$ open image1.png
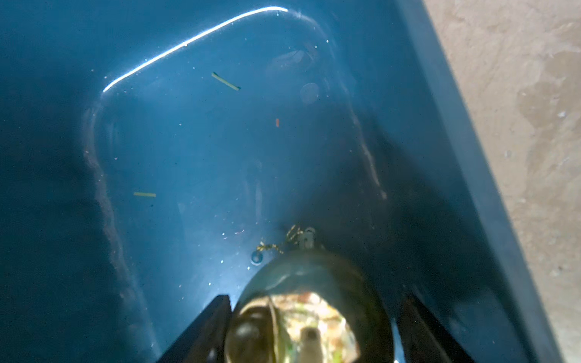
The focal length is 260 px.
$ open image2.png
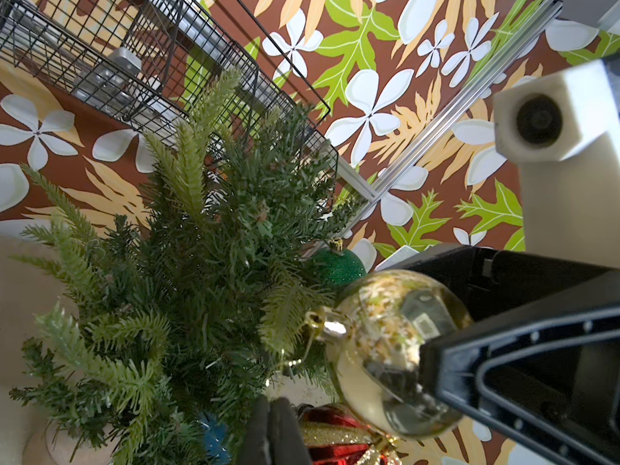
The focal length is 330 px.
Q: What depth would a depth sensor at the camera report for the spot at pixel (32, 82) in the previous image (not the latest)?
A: 11.8 cm
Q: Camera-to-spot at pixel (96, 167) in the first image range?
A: 14.2 cm
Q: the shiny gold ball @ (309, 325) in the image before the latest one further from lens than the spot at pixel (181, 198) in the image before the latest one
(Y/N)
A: N
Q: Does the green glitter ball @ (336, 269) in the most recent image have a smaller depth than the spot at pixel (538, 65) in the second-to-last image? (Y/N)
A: N
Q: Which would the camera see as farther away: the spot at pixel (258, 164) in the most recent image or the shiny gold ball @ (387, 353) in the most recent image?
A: the spot at pixel (258, 164) in the most recent image
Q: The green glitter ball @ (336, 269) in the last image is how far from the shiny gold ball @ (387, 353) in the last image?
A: 16.5 cm
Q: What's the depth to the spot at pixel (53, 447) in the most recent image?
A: 27.5 cm
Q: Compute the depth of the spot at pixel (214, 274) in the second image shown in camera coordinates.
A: 19.3 cm
